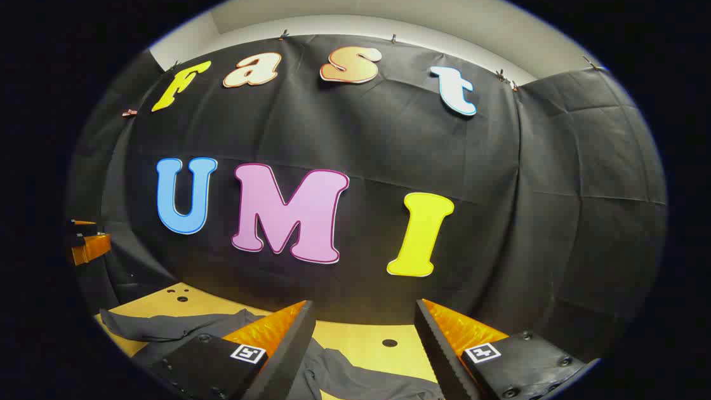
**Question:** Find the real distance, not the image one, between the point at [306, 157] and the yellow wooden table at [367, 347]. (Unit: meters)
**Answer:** 0.718 m

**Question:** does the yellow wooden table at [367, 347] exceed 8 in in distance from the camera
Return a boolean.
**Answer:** true

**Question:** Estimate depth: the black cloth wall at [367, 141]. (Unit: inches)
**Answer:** 23.8 in

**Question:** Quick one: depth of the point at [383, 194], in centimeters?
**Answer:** 60.7 cm

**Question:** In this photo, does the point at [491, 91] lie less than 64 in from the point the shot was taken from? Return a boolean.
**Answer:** true

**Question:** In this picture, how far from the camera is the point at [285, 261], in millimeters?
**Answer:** 601 mm

